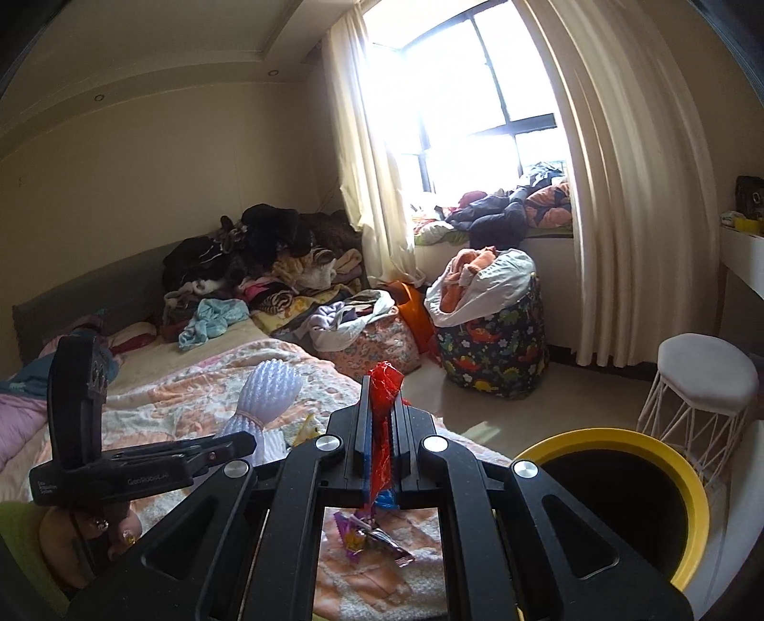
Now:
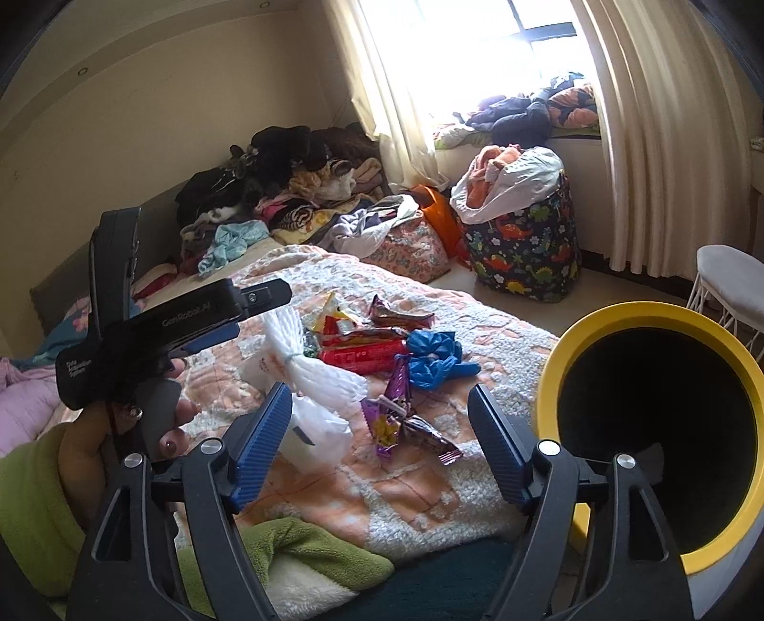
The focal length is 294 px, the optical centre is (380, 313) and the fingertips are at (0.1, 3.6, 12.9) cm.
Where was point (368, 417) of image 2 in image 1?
[340, 528]
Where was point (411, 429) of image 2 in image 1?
[374, 539]
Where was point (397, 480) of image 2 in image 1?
[362, 575]
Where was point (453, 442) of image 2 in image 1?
[408, 550]
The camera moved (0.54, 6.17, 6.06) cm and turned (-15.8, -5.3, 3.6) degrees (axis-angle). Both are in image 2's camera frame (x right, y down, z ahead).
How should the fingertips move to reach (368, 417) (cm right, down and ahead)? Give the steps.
Same point in image 1: (340, 528)
Lens distortion: too large to triangulate
Depth ≈ 23.6 cm
Right of the camera ≈ -1.0 cm
Down from the camera ≈ 8.7 cm
Offset = (right, down, depth) - fingertips = (-1.0, 8.7, 23.6) - (0.1, 3.6, 12.9) = (-1.1, 5.1, 10.7) cm
Between the fingers? no
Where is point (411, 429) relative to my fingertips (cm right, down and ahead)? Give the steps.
Same point in image 1: (374, 539)
Lens distortion: too large to triangulate
Depth ≈ 21.6 cm
Right of the camera ≈ 2.4 cm
Down from the camera ≈ 9.0 cm
Offset = (right, down, depth) - fingertips = (2.4, 9.0, 21.6) - (0.1, 3.6, 12.9) = (2.3, 5.4, 8.7) cm
Between the fingers? no
